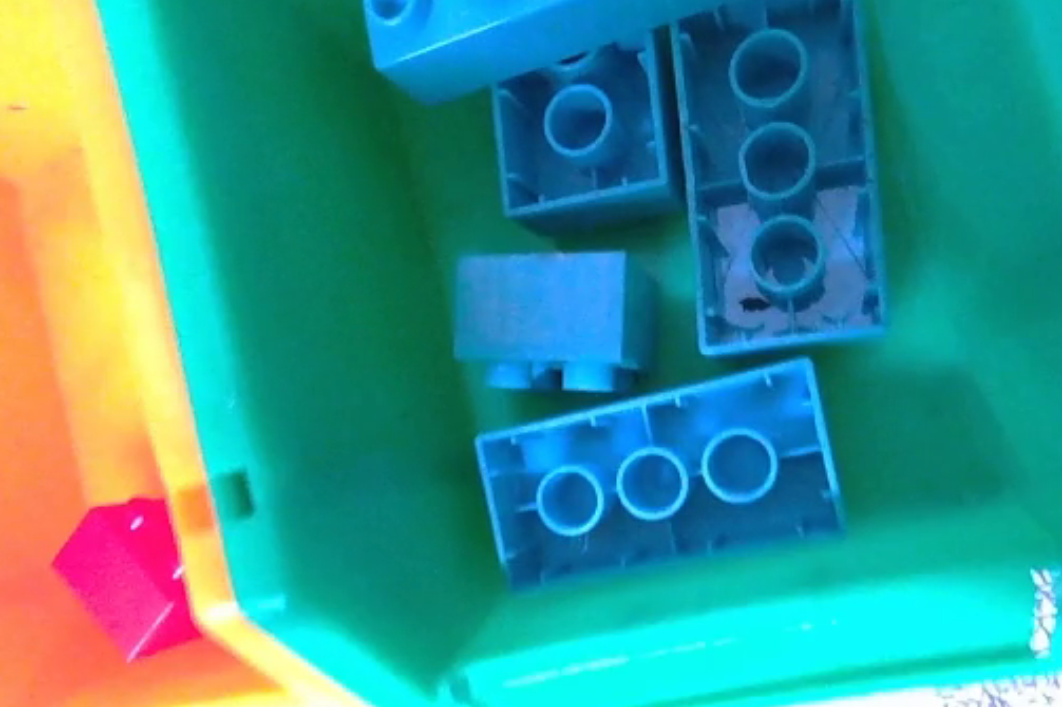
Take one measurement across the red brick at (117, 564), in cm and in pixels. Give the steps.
Real span: about 3.6 cm
Opposite edges: (102, 504), (143, 659)
Apparent span = sqrt((143 - 102)^2 + (659 - 504)^2) = 160 px
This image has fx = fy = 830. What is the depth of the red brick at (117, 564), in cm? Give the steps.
Distance from the camera = focal length * real span / apparent span = 830 * 3.6 / 160 = 18.7 cm
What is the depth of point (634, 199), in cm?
15.2
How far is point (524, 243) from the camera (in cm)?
17.8
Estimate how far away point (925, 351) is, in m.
0.15
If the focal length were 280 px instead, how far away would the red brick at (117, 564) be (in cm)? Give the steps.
Distance from the camera = focal length * real span / apparent span = 280 * 3.6 / 160 = 6.3 cm
